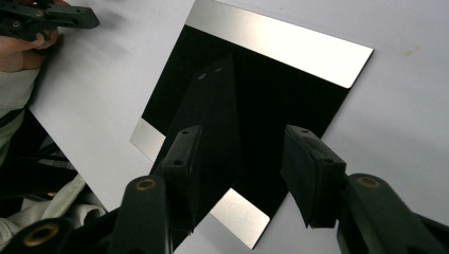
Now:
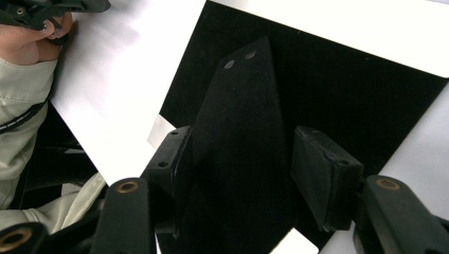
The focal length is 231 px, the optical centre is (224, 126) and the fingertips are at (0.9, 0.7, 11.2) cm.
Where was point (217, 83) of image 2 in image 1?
[192, 90]
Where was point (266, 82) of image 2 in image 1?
[229, 89]
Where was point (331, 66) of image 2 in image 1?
[277, 79]
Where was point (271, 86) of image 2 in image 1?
[233, 92]
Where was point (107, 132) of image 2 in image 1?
[89, 136]
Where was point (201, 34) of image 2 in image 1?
[180, 51]
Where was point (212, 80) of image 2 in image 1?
[188, 88]
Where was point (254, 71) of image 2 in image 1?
[221, 81]
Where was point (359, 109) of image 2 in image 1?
[296, 110]
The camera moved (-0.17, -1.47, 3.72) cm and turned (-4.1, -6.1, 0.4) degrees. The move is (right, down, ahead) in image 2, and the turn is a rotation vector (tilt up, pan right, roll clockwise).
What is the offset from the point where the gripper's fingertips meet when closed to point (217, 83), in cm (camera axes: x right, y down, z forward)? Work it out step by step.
In image 1: (192, 90)
Lens distortion: small
Without the rotation = (192, 90) rotated by (4.1, 6.1, -0.4) degrees = (216, 73)
Disparity in y = 73 - 83 = -10 px
Pixels from centre = 73 - 126 = -53 px
Depth = (focal length * move down - pixels from centre * move ahead) / disparity = (231 * (-1.47) - (-53) * 3.72) / (-10) = (-339.57 - (-197.16)) / (-10) = -142.41 / (-10) = 14.2 cm
Right of the camera = (x - centre x) * depth / focal length = (217 - 224) * 14.2 / 231 = -0.4 cm
Down from the camera = (y - centre y) * depth / focal length = (83 - 126) * 14.2 / 231 = -2.6 cm
From the fingertips = (right, down, depth) - fingertips = (-0.4, -2.6, 14.2) - (0.9, 0.7, 11.2) = (-1.3, -3.3, 3.0) cm
Is that point where the fingertips would close? no
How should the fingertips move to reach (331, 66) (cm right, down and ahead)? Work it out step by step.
In image 1: (277, 79)
Lens distortion: small
Without the rotation = (277, 79) rotated by (4.1, 6.1, -0.4) degrees = (304, 59)
Disparity in x = 304 - 331 = -27 px
Pixels from centre = 304 - 224 = 80 px
Depth = (focal length * move right - pixels from centre * move ahead) / disparity = (231 * (-0.17) - 80 * 3.72) / (-27) = (-39.27 - 297.6) / (-27) = -336.87 / (-27) = 12.5 cm
Right of the camera = (x - centre x) * depth / focal length = (331 - 224) * 12.5 / 231 = 5.8 cm
Down from the camera = (y - centre y) * depth / focal length = (66 - 126) * 12.5 / 231 = -3.2 cm
From the fingertips = (right, down, depth) - fingertips = (5.8, -3.2, 12.5) - (0.9, 0.7, 11.2) = (4.9, -3.9, 1.3) cm
Is that point where the fingertips would close? no
